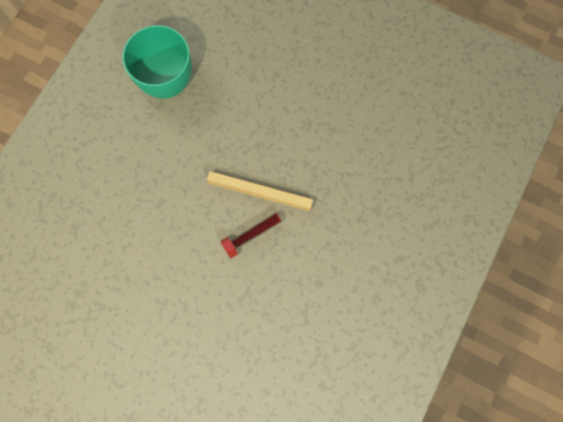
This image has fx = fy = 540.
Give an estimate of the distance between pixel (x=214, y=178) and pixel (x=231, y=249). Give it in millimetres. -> 128 mm
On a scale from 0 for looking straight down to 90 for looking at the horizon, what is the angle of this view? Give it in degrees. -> 13 degrees
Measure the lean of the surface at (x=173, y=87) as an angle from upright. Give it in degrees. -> 4 degrees
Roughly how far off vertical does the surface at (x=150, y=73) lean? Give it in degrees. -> 90 degrees
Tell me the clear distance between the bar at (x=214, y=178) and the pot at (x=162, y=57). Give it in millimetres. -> 158 mm
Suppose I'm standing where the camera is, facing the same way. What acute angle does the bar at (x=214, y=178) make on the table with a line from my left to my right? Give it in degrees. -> 16 degrees
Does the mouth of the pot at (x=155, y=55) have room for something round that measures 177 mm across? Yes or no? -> no
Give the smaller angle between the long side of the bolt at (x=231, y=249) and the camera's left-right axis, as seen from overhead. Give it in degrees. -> 32 degrees
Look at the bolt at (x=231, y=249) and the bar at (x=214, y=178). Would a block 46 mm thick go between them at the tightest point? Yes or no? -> no
